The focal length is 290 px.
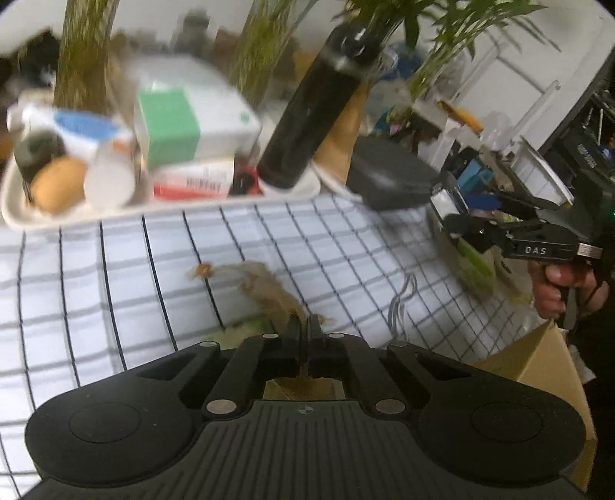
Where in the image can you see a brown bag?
[269, 288]

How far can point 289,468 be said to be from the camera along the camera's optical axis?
0.042m

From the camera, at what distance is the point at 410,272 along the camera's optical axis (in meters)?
0.421

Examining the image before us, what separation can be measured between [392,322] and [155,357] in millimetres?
273

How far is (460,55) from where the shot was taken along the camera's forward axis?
98.1cm

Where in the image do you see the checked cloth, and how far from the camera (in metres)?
(115,269), 0.220 metres

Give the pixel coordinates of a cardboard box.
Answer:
(537,365)

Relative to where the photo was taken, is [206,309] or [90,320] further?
[206,309]

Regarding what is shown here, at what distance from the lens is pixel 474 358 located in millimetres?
373

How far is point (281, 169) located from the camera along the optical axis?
0.378 metres

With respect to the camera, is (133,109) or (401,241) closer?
(133,109)

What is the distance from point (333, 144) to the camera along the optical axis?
1.398ft

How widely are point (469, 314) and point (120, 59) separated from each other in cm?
68.9

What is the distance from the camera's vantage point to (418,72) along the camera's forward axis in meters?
0.586

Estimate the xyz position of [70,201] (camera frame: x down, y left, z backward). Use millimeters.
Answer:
(-54, 231, -207)

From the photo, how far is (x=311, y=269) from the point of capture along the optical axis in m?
0.337

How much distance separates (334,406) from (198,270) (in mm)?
232

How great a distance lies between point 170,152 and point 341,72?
208mm

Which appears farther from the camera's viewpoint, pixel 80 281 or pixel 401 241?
pixel 401 241

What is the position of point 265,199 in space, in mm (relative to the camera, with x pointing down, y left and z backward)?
(-73, 51, -362)
